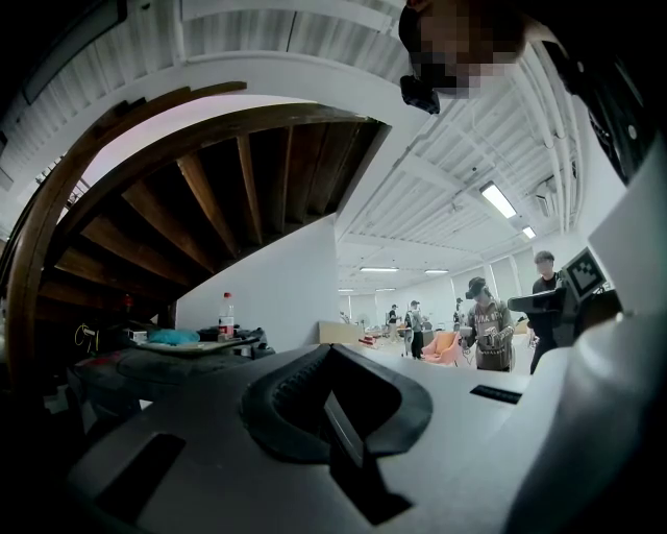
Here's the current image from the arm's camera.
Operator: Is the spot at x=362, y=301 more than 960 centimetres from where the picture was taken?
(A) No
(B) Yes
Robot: (A)
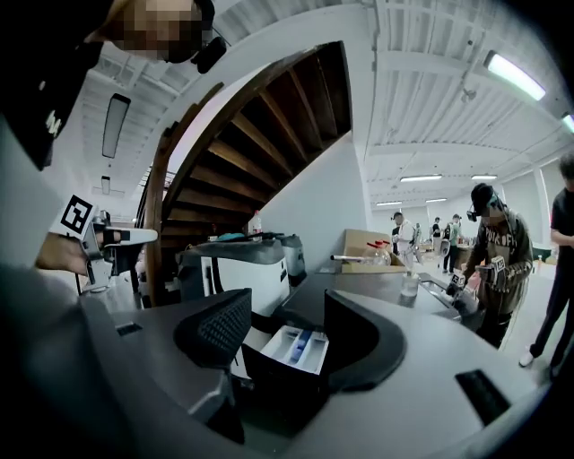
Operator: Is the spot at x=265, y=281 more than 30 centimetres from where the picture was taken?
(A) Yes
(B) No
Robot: (A)
